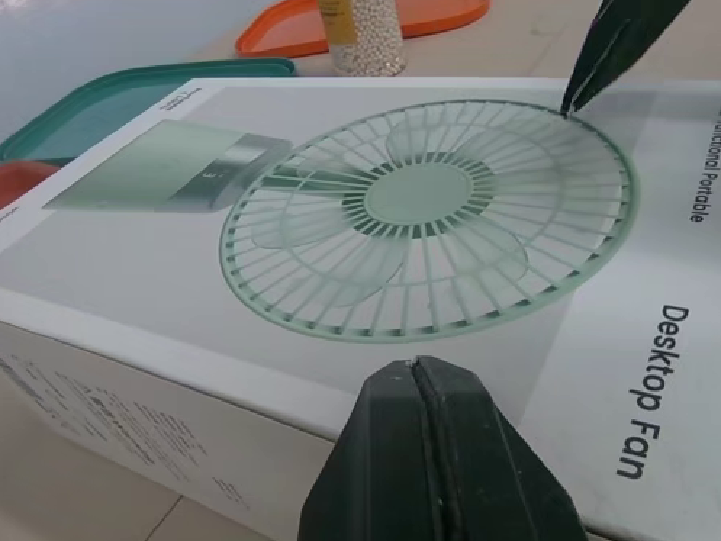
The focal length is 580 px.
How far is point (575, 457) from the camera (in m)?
0.096
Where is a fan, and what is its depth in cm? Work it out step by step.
Location: (435, 219)
Edge pixels: (222, 265), (632, 177)
Apparent size = sqrt((632 - 222)^2 + (265 - 177)^2) = 419 px
True size: about 10.9 cm
Distance = focal length * true size / apparent size = 580 * 10.9 / 419 = 15.1 cm
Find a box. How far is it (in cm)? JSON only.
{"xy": [193, 296], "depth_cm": 14.7}
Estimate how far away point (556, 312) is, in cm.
12.0
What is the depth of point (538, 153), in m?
0.160
